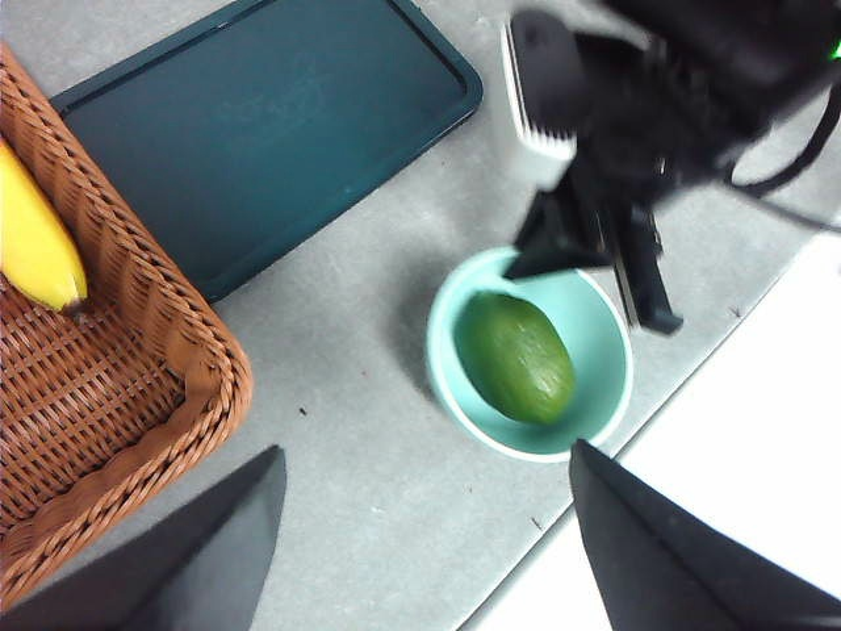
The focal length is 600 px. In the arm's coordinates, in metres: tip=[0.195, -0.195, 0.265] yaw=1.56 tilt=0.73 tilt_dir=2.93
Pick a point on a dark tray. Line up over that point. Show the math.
Dark tray: at (263, 132)
Going straight down, the gripper lands at: (359, 511)
Gap right in the image ~ -0.073 m
Gap up in the image ~ 0.242 m
Image right, in the arm's axes = (cos(yaw), sin(yaw)) = (cos(1.56), sin(1.56)) = (0.011, 1.000)
Image up, in the arm's axes = (-sin(yaw), cos(yaw)) = (-1.000, 0.011)
Move = gap right * image right + gap up * image up = -0.073 * (0.011, 1.000) + 0.242 * (-1.000, 0.011) = (-0.243, -0.070) m
Target = tip + move = (0.195, -0.195) + (-0.243, -0.070) = (-0.048, -0.265) m
Length of the move = sqrt((-0.243)**2 + (-0.070)**2) = 0.253 m
Lined up already (within 0.02 m)? 0.253 >= 0.02, so no
